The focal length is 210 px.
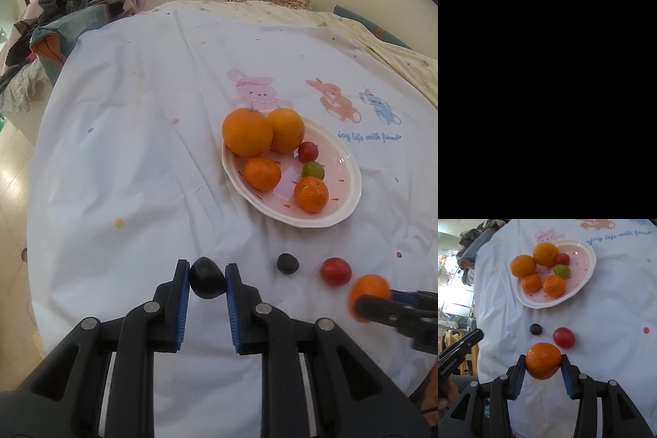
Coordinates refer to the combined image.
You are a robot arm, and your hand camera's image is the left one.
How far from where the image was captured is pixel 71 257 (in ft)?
0.58

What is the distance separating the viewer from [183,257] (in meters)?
0.19

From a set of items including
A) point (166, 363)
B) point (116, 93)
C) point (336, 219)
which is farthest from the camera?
point (116, 93)

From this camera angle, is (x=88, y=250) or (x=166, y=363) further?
(x=88, y=250)

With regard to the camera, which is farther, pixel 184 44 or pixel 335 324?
pixel 184 44

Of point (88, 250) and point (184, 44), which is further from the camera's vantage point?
point (184, 44)

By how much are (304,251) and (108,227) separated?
21.6 cm

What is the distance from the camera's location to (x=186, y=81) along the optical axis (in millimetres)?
311

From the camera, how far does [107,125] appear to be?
256 millimetres

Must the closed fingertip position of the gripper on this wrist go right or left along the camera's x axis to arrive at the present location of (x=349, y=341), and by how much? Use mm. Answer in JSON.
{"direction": "right", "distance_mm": 57}

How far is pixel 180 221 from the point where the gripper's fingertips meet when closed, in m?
0.09

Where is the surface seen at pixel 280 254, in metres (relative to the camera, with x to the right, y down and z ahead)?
(0.068, 0.039, 0.219)

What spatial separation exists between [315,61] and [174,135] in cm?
46.6

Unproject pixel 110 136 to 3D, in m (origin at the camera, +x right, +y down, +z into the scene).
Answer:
(-0.151, -0.117, 0.247)

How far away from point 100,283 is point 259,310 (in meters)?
0.17

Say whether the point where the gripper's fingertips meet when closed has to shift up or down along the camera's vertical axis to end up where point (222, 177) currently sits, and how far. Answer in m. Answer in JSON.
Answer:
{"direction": "up", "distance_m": 0.082}

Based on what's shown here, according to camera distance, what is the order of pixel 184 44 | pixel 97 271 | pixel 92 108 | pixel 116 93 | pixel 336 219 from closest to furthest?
1. pixel 97 271
2. pixel 336 219
3. pixel 92 108
4. pixel 116 93
5. pixel 184 44

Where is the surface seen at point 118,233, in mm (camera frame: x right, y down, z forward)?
(-101, 15, 192)

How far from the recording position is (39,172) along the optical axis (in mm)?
214

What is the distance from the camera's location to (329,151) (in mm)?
278

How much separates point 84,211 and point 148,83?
0.852 ft

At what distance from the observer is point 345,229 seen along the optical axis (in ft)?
0.75

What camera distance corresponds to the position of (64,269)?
0.565ft

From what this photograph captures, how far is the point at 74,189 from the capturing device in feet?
0.68

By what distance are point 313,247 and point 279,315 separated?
0.17 metres

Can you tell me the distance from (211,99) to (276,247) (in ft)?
0.83

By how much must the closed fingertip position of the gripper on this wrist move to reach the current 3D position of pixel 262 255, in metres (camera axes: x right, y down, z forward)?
(0.053, 0.005, 0.080)
